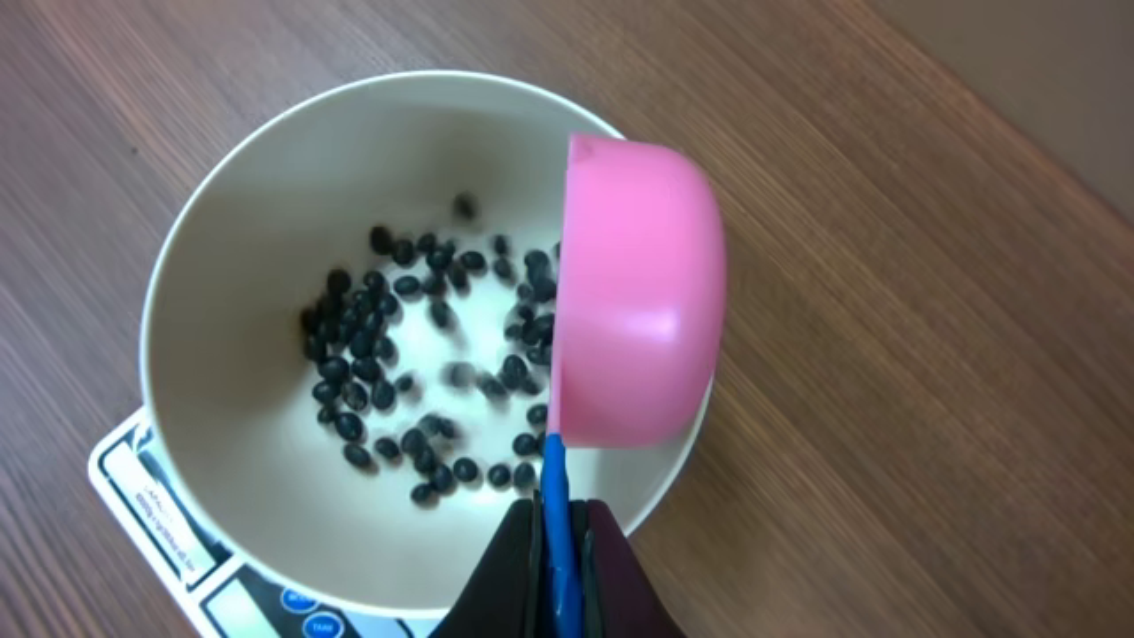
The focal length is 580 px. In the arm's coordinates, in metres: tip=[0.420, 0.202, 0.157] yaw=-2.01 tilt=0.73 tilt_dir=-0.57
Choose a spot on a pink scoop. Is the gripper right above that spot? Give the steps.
Pink scoop: pixel (640, 307)
Going straight down, the gripper lands at: (518, 504)
Error right in the image ≈ 0.016 m
Error up in the image ≈ 0.039 m
Image right, in the arm's axes = (cos(yaw), sin(yaw)) = (cos(-2.01), sin(-2.01)) = (-0.425, -0.905)
Image up, in the arm's axes = (-sin(yaw), cos(yaw)) = (0.905, -0.425)
Move = error right × image right + error up × image up = 0.016 × (-0.425, -0.905) + 0.039 × (0.905, -0.425) = (0.028, -0.031) m
Target = tip + move = (0.420, 0.202) + (0.028, -0.031) = (0.448, 0.171) m
Distance to move = √(0.028² + (-0.031)²) = 0.042 m
Lined up (within 0.02 m)? 0.042 ≥ 0.02, so no
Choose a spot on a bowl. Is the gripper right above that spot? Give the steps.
Bowl: pixel (403, 140)
Going straight down, the gripper lands at: (518, 504)
Error right in the image ≈ -0.049 m
Error up in the image ≈ 0.127 m
Image right, in the arm's axes = (cos(yaw), sin(yaw)) = (cos(-2.01), sin(-2.01)) = (-0.425, -0.905)
Image up, in the arm's axes = (-sin(yaw), cos(yaw)) = (0.905, -0.425)
Move = error right × image right + error up × image up = -0.049 × (-0.425, -0.905) + 0.127 × (0.905, -0.425) = (0.136, -0.010) m
Target = tip + move = (0.420, 0.202) + (0.136, -0.010) = (0.556, 0.192) m
Distance to move = √(0.136² + (-0.010)²) = 0.136 m
Lined up (within 0.02 m)? 0.136 ≥ 0.02, so no
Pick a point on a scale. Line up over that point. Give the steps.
Scale: pixel (234, 603)
Going straight down, the gripper lands at: (518, 504)
Error right in the image ≈ -0.110 m
Error up in the image ≈ -0.037 m
Image right, in the arm's axes = (cos(yaw), sin(yaw)) = (cos(-2.01), sin(-2.01)) = (-0.425, -0.905)
Image up, in the arm's axes = (-sin(yaw), cos(yaw)) = (0.905, -0.425)
Move = error right × image right + error up × image up = -0.110 × (-0.425, -0.905) + (-0.037) × (0.905, -0.425) = (0.013, 0.115) m
Target = tip + move = (0.420, 0.202) + (0.013, 0.115) = (0.433, 0.317) m
Distance to move = √(0.013² + 0.115²) = 0.116 m
Lined up already (within 0.02 m)? 0.116 ≥ 0.02, so no
